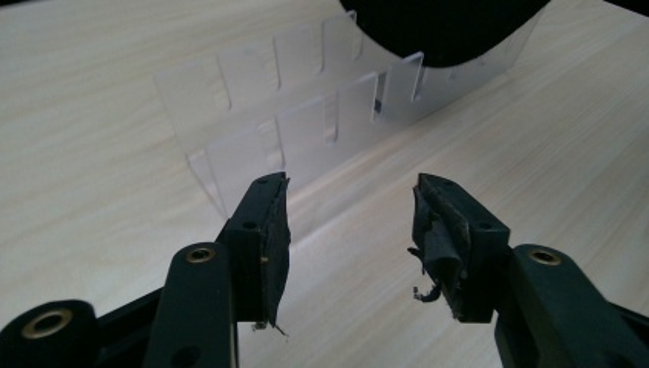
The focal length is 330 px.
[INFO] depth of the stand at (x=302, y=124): 7.0 inches
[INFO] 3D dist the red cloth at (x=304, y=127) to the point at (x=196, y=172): red cloth not visible
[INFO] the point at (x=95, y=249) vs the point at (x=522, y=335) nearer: the point at (x=522, y=335)
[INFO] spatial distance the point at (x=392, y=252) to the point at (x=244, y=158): 4.1 inches
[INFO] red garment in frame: N
